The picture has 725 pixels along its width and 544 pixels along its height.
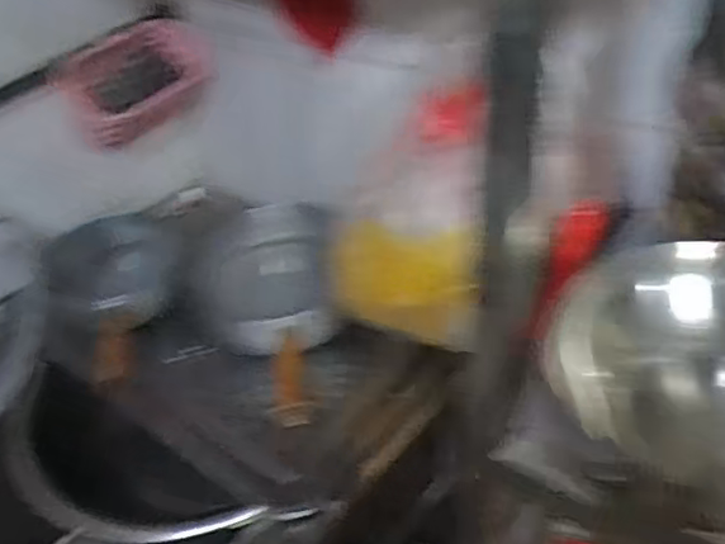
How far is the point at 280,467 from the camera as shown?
79.4 cm

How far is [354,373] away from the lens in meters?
0.870

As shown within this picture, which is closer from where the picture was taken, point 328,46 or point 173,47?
point 328,46

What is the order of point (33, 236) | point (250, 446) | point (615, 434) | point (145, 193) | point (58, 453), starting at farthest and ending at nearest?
point (145, 193), point (33, 236), point (58, 453), point (250, 446), point (615, 434)

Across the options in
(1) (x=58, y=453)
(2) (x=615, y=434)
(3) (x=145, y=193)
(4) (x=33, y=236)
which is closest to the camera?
(2) (x=615, y=434)

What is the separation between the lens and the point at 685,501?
42.3 centimetres

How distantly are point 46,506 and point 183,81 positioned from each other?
24.04 inches

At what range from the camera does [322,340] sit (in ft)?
2.864

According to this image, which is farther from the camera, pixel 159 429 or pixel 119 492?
pixel 119 492

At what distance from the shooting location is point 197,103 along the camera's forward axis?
1037 mm

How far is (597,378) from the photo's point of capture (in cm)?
43.5

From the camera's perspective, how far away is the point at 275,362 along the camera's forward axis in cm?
84.7

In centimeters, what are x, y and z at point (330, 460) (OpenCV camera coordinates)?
(-3.6, 20.4, 81.3)

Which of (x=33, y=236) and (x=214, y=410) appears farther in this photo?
(x=33, y=236)

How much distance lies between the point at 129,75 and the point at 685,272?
77.2cm

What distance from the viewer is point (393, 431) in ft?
2.812

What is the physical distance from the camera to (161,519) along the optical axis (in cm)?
111.8

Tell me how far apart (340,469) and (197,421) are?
0.170 meters

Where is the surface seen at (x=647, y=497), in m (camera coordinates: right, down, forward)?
(0.155, 0.123, 0.425)

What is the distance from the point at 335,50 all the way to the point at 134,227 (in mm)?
427

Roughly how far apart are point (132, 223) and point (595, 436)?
830mm

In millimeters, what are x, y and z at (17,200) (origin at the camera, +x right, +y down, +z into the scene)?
(-535, -110, 1110)

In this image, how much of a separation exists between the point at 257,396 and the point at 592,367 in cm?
48.2
